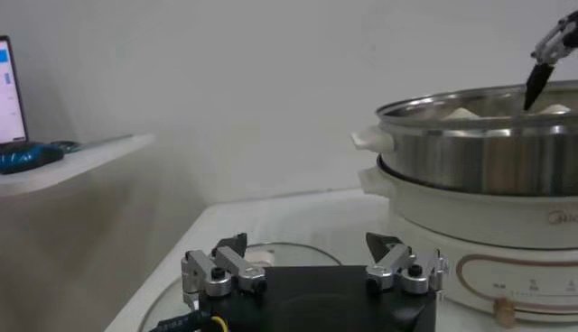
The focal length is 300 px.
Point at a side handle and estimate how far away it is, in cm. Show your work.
Position in the image: (371, 140)
Opposite edges: (353, 142), (392, 137)
Size in the image = √((392 - 353)² + (142 - 137)²) = 39 px
Actual size ≈ 4.6 cm
Distance = focal length × actual size / size in the image = 300 × 4.6 / 39 = 35.4 cm
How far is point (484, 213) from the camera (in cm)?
28.4
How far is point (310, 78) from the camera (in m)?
0.677
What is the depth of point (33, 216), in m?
0.826
